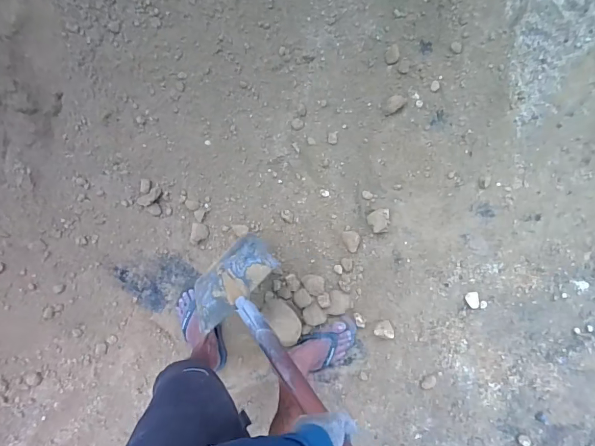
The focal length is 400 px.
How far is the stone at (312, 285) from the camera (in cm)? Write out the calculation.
Edges: (301, 281), (325, 281)
Real size ≈ 6.8 cm
Size in the image = 325 − 301 = 24 px
Distance from the camera = focal length × real size ÷ size in the image = 400 × 6.8 ÷ 24 = 113.3 cm
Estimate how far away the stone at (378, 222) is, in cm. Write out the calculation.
Edges: (378, 209), (378, 233)
Real size ≈ 7.1 cm
Size in the image = 233 − 209 = 24 px
Distance from the camera = focal length × real size ÷ size in the image = 400 × 7.1 ÷ 24 = 118.3 cm
